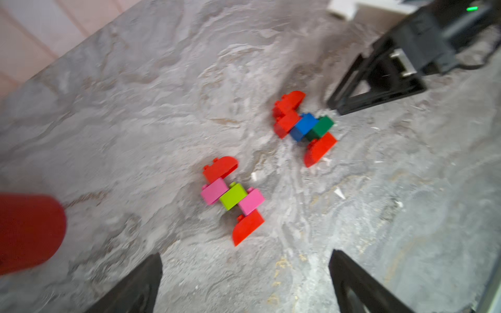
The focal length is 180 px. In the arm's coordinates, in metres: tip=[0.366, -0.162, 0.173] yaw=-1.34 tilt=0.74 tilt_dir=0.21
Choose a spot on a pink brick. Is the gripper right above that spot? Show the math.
Pink brick: at (213, 190)
Going straight down, the gripper lands at: (243, 233)
Error right in the image ≈ -0.040 m
Error up in the image ≈ 0.049 m
Image right, in the arm's axes = (cos(yaw), sin(yaw)) = (cos(-1.34), sin(-1.34)) = (0.229, -0.973)
Image up, in the arm's axes = (-sin(yaw), cos(yaw)) = (0.973, 0.229)
Move = error right * image right + error up * image up = -0.040 * (0.229, -0.973) + 0.049 * (0.973, 0.229) = (0.039, 0.050) m
Goal = tip + move = (0.366, -0.162) + (0.039, 0.050) = (0.405, -0.112) m
Length of the move = sqrt(0.039^2 + 0.050^2) = 0.063 m
Lined up (within 0.02 m)? 0.063 >= 0.02, so no
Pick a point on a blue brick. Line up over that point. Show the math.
Blue brick: at (308, 121)
Going straight down, the gripper lands at: (243, 233)
Error right in the image ≈ 0.094 m
Error up in the image ≈ 0.143 m
Image right, in the arm's axes = (cos(yaw), sin(yaw)) = (cos(-1.34), sin(-1.34)) = (0.229, -0.973)
Image up, in the arm's axes = (-sin(yaw), cos(yaw)) = (0.973, 0.229)
Move = error right * image right + error up * image up = 0.094 * (0.229, -0.973) + 0.143 * (0.973, 0.229) = (0.161, -0.059) m
Goal = tip + move = (0.366, -0.162) + (0.161, -0.059) = (0.527, -0.221) m
Length of the move = sqrt(0.161^2 + (-0.059)^2) = 0.171 m
Lined up before moving (within 0.02 m)? 0.171 >= 0.02, so no
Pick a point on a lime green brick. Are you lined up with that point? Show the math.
Lime green brick: at (235, 194)
Going straight down, the gripper lands at: (243, 233)
Error right in the image ≈ -0.010 m
Error up in the image ≈ 0.044 m
Image right, in the arm's axes = (cos(yaw), sin(yaw)) = (cos(-1.34), sin(-1.34)) = (0.229, -0.973)
Image up, in the arm's axes = (-sin(yaw), cos(yaw)) = (0.973, 0.229)
Move = error right * image right + error up * image up = -0.010 * (0.229, -0.973) + 0.044 * (0.973, 0.229) = (0.041, 0.020) m
Goal = tip + move = (0.366, -0.162) + (0.041, 0.020) = (0.407, -0.142) m
Length of the move = sqrt(0.041^2 + 0.020^2) = 0.046 m
Lined up (within 0.02 m)? 0.046 >= 0.02, so no
